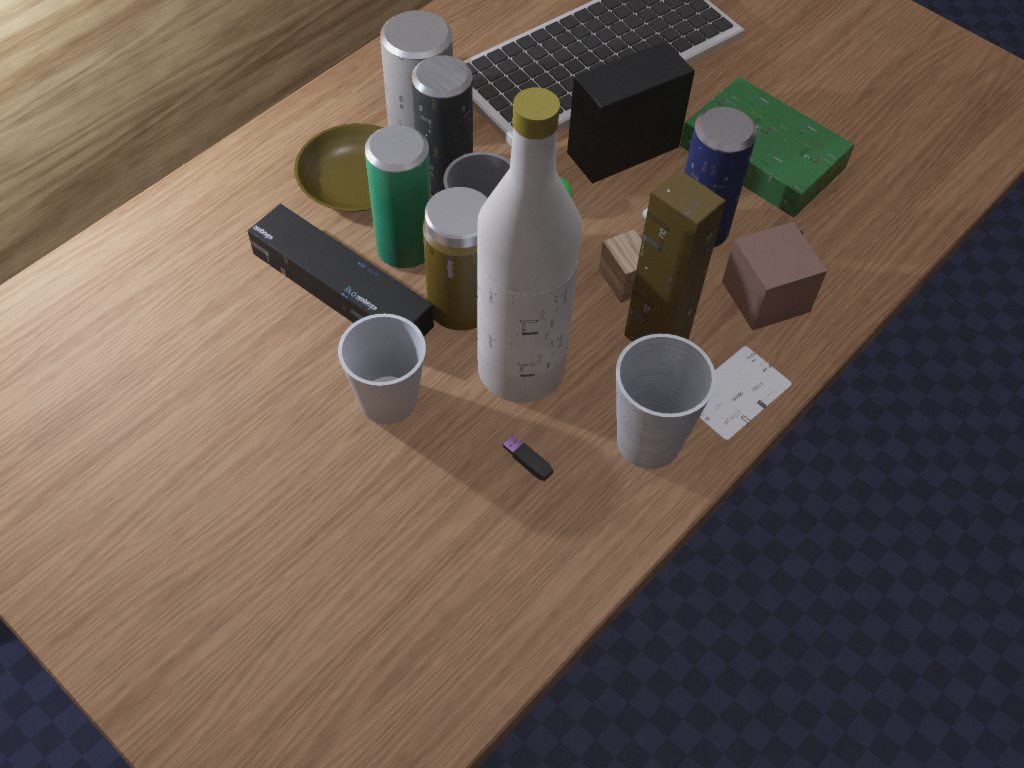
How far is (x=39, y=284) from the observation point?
1.012 m

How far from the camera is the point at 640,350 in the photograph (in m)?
0.879

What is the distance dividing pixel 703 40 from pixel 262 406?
611 millimetres

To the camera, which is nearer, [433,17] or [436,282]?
[436,282]

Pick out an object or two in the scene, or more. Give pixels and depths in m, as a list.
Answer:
- cup (660,388): 0.920 m
- box (333,270): 0.985 m

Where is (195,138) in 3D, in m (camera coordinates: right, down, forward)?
(-0.380, -0.295, 1.353)

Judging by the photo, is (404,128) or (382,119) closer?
(404,128)

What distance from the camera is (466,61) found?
116.5cm

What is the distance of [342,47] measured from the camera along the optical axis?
4.779 feet

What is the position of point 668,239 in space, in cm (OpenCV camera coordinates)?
(12.0, -11.1, 86.2)

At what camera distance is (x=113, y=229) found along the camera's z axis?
1.049 metres

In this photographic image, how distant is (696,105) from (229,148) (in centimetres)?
47.3

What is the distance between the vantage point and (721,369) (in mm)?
979

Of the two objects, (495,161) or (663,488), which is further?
(495,161)

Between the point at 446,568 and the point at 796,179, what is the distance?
49.8 centimetres

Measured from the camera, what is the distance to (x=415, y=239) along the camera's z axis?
997 millimetres

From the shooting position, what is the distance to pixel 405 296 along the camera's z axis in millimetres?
971

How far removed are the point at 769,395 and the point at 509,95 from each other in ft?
1.348
